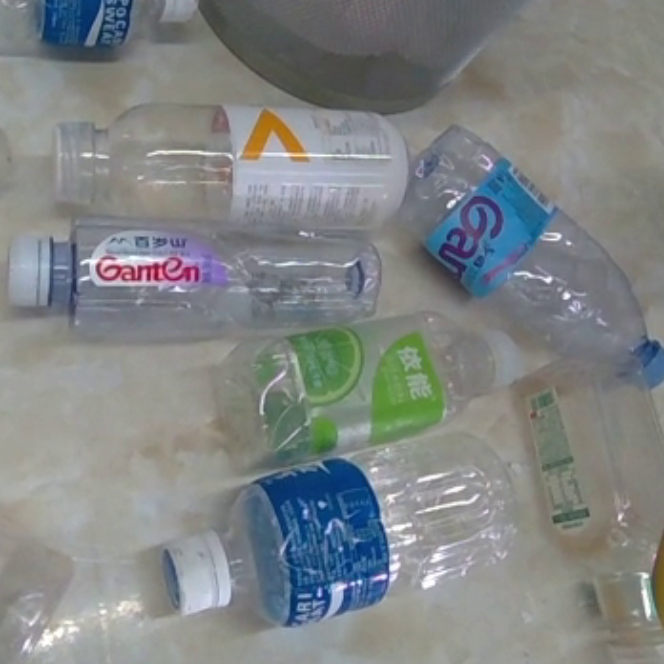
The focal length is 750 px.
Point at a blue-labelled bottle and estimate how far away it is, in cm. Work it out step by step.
Position in the image: (331, 537)
Edge pixels: (167, 579), (511, 493)
Size in pixels = sqrt((511 - 167)**2 + (579 - 493)**2) = 355 px
Physical size ~ 16.1 cm
Distance = focal length * physical size / size in pixels = 750 * 16.1 / 355 = 34.0 cm
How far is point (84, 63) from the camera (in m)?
0.443
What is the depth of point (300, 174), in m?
0.383
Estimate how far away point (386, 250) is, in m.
0.461
